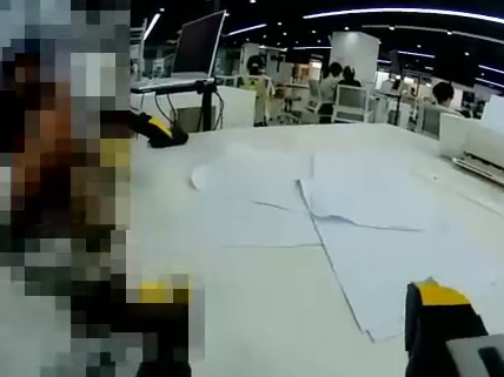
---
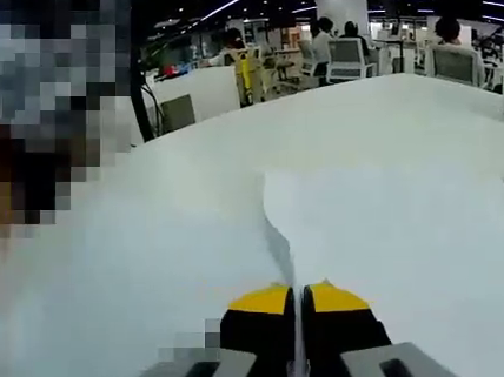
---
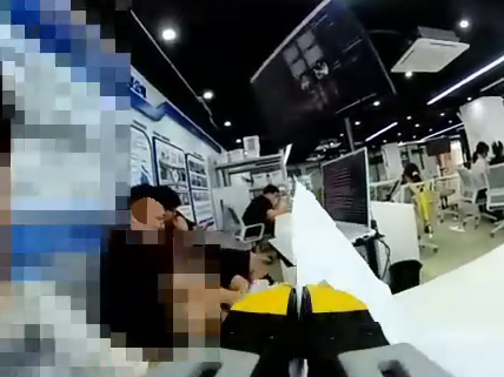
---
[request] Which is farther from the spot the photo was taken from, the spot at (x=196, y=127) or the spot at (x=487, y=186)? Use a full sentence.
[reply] Between the spot at (x=487, y=186) and the spot at (x=196, y=127), the one that lies farther from the camera is the spot at (x=196, y=127).
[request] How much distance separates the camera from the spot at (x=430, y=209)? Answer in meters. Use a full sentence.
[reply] The spot at (x=430, y=209) appears at a camera distance of 2.115m.
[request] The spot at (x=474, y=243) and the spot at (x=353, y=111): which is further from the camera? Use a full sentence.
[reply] Seen from the camera, of the spot at (x=474, y=243) and the spot at (x=353, y=111) the further one is the spot at (x=474, y=243).
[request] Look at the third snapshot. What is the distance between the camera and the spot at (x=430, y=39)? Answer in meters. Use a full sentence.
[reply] Measured from the camera, the spot at (x=430, y=39) is 1.907m away.
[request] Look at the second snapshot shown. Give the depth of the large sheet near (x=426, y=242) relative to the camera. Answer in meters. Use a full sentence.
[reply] From the lens, the large sheet near (x=426, y=242) is about 0.123m away.
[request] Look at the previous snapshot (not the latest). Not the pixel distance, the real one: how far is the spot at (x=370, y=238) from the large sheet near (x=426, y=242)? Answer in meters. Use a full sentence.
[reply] The estimated distance from the large sheet near (x=426, y=242) to the spot at (x=370, y=238) is 0.038m.
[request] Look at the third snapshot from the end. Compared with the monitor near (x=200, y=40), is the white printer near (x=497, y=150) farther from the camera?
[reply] no
